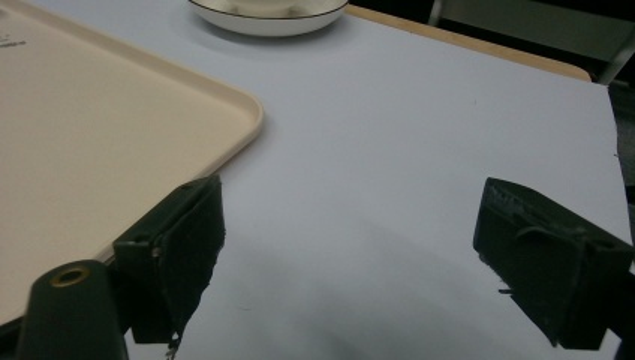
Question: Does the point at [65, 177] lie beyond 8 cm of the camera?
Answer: Yes

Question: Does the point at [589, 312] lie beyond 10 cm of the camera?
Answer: No

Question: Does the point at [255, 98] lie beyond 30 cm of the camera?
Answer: No

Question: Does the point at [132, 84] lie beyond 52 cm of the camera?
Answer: No

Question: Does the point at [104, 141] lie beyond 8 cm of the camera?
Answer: Yes

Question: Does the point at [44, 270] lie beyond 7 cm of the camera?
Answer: Yes

